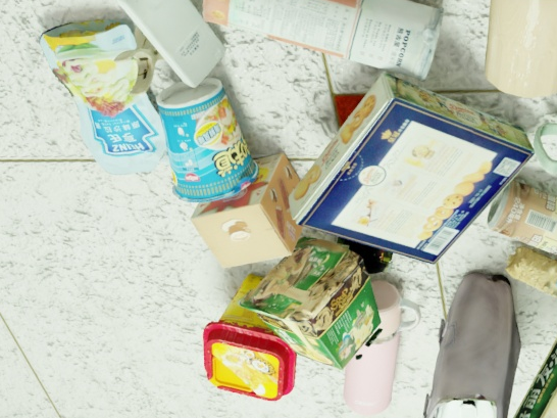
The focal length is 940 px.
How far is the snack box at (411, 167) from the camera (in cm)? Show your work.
Edge pixels: (292, 217), (530, 144)
Actual size ≈ 25.1 cm
Apparent size = √((530 − 292)² + (217 − 144)²) = 249 px
Distance from the camera = focal length × actual size ÷ apparent size = 940 × 25.1 ÷ 249 = 94.8 cm
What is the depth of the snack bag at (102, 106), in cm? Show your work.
Edge pixels: (82, 21), (129, 173)
Actual size ≈ 17.5 cm
Apparent size = √((129 − 82)² + (173 − 21)²) = 159 px
Distance from the camera = focal length × actual size ÷ apparent size = 940 × 17.5 ÷ 159 = 103.5 cm
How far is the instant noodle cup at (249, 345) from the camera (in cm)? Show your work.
Edge pixels: (251, 273), (251, 396)
Actual size ≈ 15.3 cm
Apparent size = 396 − 273 = 123 px
Distance from the camera = focal length × actual size ÷ apparent size = 940 × 15.3 ÷ 123 = 116.9 cm
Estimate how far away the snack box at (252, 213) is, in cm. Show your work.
Edge pixels: (205, 243), (299, 178)
Actual size ≈ 12.9 cm
Apparent size = √((299 − 205)² + (243 − 178)²) = 114 px
Distance from the camera = focal length × actual size ÷ apparent size = 940 × 12.9 ÷ 114 = 106.4 cm
